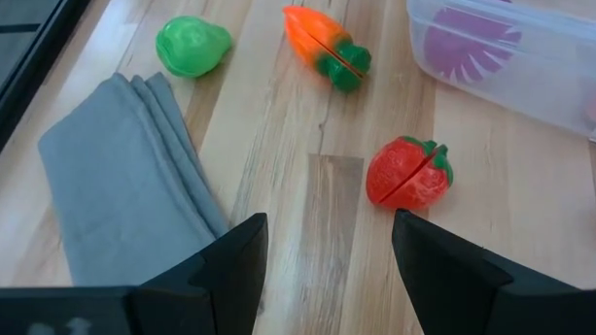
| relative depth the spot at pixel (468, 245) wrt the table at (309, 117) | -167 mm. |
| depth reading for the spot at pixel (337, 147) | 228 mm. |
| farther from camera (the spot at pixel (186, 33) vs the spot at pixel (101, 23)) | The spot at pixel (101, 23). |
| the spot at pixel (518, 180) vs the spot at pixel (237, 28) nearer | The spot at pixel (518, 180). |
